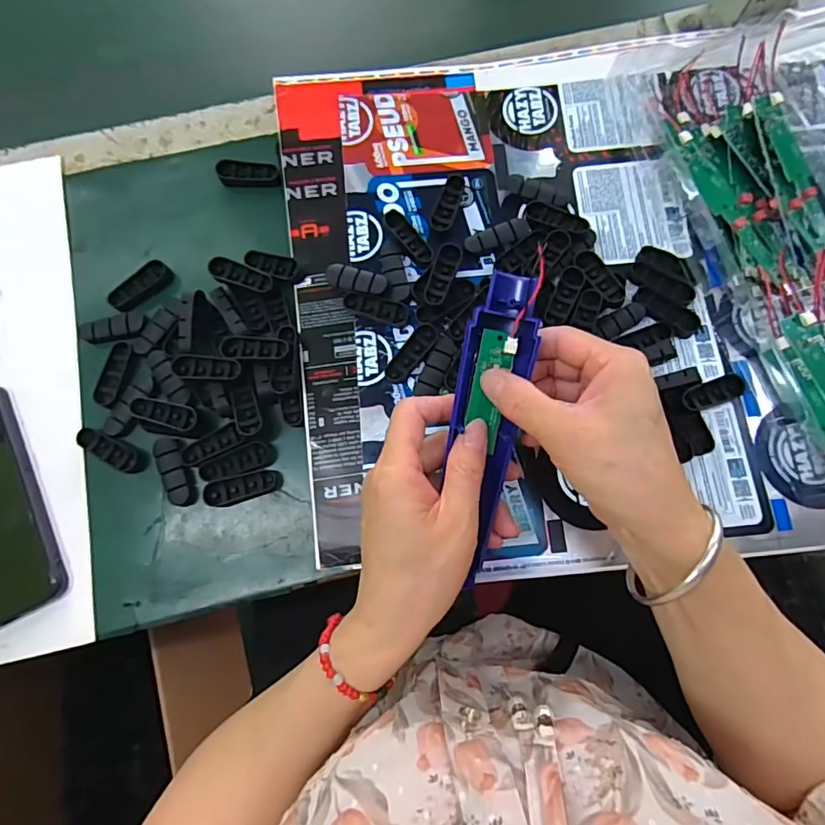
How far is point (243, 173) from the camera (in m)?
0.394
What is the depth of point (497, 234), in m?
0.372
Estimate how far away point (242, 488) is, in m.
0.343
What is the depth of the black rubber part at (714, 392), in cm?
34.1
